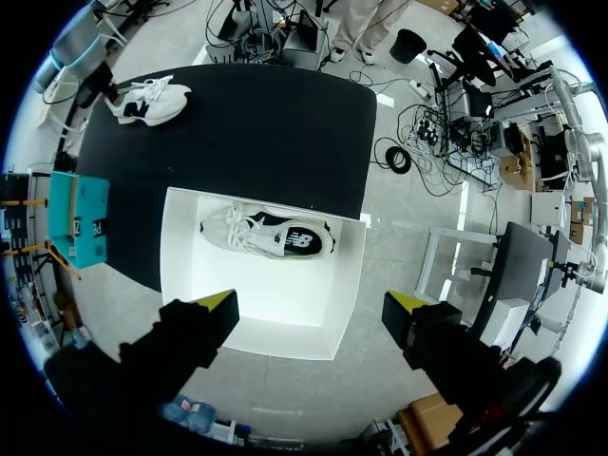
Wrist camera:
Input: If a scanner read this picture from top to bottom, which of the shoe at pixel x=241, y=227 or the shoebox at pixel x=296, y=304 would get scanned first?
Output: the shoe
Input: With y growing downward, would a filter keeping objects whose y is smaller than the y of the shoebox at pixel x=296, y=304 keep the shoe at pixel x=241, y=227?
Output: yes
